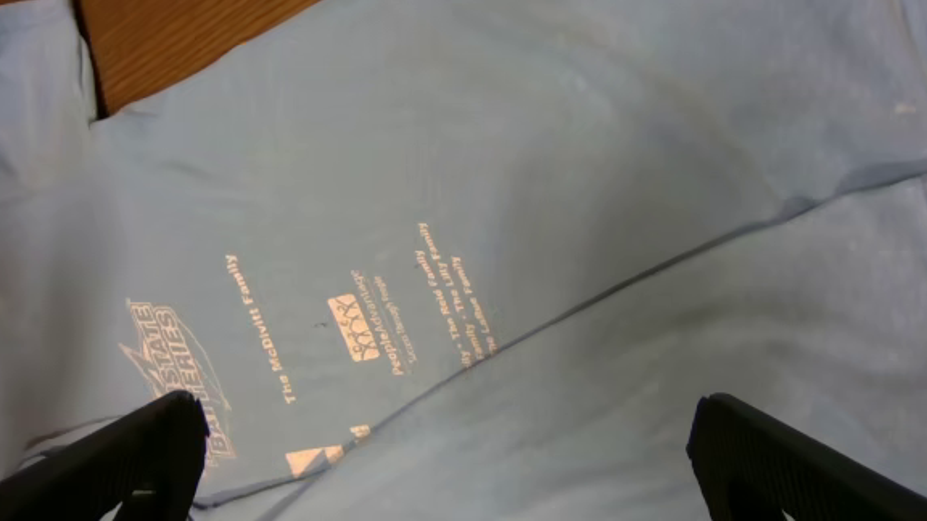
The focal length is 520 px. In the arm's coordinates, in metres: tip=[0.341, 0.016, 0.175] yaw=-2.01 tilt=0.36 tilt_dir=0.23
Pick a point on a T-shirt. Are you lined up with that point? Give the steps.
T-shirt: pixel (543, 113)
Where the gripper would land: (530, 246)
Error right in the image ≈ 0.005 m
Error up in the image ≈ 0.067 m
Image right, in the arm's axes = (cos(yaw), sin(yaw)) = (cos(-2.01), sin(-2.01)) = (-0.425, -0.905)
Image up, in the arm's axes = (-sin(yaw), cos(yaw)) = (0.905, -0.425)
Move = error right × image right + error up × image up = 0.005 × (-0.425, -0.905) + 0.067 × (0.905, -0.425) = (0.059, -0.033) m
Target = tip + move = (0.341, 0.016) + (0.059, -0.033) = (0.400, -0.017) m
Distance to move = √(0.059² + (-0.033)²) = 0.068 m
Lined up (within 0.02 m)? 0.068 ≥ 0.02, so no
